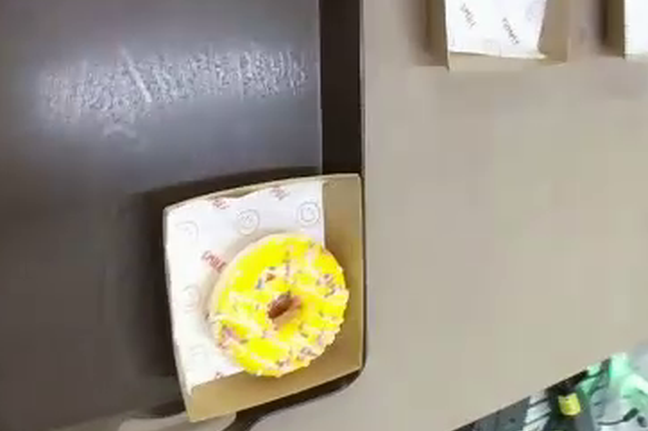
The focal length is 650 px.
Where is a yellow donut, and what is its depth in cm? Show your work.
Location: (278, 301)
Endpoints: (227, 355), (331, 252)
Size in the image = √((331 − 227)² + (355 − 252)²) = 146 px
True size ≈ 9.4 cm
Depth = focal length × true size ÷ size in the image = 650 × 9.4 ÷ 146 = 41.8 cm
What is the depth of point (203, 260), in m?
0.384
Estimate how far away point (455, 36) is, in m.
0.473
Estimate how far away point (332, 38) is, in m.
0.405
